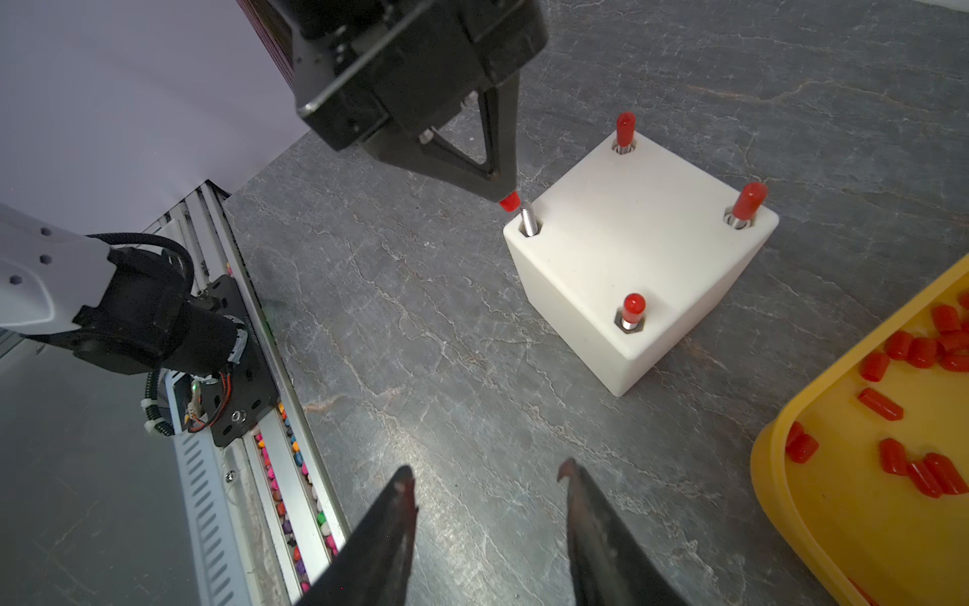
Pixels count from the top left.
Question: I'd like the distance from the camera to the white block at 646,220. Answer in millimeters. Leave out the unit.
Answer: 194

